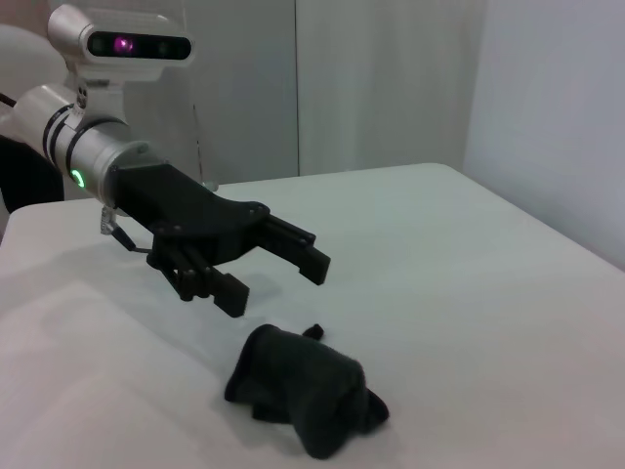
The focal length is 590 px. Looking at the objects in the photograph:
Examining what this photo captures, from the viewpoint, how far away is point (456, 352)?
46.4 cm

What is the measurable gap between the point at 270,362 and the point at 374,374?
0.262ft

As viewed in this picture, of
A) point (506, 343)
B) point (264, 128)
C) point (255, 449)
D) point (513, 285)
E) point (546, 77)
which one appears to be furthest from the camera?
point (264, 128)

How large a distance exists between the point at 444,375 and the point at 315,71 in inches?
42.42

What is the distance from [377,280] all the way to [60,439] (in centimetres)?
29.7

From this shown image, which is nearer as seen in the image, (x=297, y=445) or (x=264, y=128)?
(x=297, y=445)

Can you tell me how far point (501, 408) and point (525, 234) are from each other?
0.29 meters

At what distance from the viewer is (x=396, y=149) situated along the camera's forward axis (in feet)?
3.61

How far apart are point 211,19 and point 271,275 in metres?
0.91

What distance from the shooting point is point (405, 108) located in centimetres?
105.5

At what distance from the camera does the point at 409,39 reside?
1.01 m

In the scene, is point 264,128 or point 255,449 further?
point 264,128

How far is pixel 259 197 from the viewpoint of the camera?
0.73 metres

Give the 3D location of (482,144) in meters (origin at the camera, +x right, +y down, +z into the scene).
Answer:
(0.230, -0.129, 0.833)

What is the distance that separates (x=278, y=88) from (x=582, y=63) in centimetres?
83.8

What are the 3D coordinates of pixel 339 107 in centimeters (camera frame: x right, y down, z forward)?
(4.5, -28.2, 130.1)

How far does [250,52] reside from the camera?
133.3 centimetres

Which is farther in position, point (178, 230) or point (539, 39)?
point (539, 39)

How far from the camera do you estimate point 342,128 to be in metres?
1.31

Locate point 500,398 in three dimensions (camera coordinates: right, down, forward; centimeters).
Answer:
(12.7, 11.4, 41.8)

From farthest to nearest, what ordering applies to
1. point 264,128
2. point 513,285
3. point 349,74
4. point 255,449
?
point 264,128 → point 349,74 → point 513,285 → point 255,449

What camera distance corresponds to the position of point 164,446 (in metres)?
0.37

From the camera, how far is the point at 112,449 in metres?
0.37
